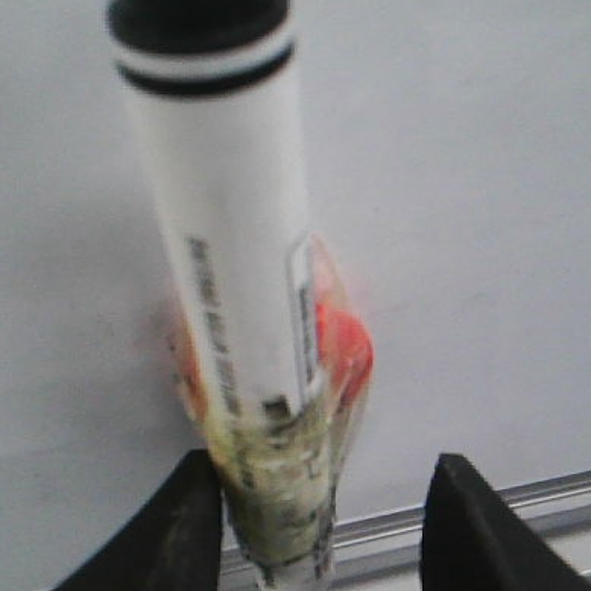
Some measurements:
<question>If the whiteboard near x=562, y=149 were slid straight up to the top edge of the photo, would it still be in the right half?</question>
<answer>yes</answer>
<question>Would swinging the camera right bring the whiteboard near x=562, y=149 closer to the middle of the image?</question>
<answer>yes</answer>
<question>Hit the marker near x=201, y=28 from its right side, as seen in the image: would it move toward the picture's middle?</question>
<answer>no</answer>
